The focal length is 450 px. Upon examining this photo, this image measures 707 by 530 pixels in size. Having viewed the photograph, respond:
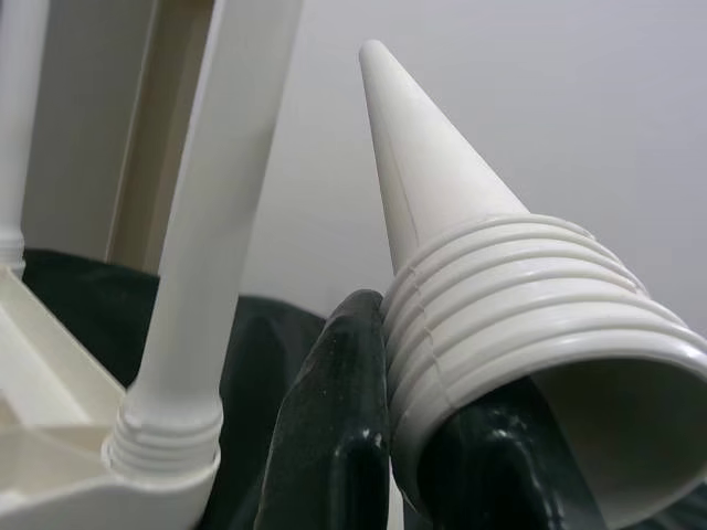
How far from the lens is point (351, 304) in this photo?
7.6 centimetres

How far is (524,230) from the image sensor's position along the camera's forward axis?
65 mm

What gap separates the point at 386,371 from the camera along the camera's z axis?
0.061 metres

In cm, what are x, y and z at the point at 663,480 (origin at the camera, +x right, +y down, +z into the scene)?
(4.5, 3.2, 6.5)

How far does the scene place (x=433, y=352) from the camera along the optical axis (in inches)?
2.39

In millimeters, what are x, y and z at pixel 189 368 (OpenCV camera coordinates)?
(-74, 49, 201)

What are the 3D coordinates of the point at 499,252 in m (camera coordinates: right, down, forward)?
(0.021, -0.001, 0.062)

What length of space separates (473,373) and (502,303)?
0.010 meters

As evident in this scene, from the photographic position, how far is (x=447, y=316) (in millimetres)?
62

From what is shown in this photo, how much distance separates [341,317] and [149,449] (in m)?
0.191

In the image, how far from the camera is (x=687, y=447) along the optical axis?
2.45 inches

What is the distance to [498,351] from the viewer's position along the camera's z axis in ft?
0.180

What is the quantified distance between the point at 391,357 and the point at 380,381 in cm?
1.0

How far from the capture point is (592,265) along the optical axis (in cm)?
6.2

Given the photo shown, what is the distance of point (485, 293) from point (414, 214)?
2.9 centimetres

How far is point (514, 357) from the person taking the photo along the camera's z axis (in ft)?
0.178

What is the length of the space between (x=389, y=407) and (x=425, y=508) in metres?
0.014
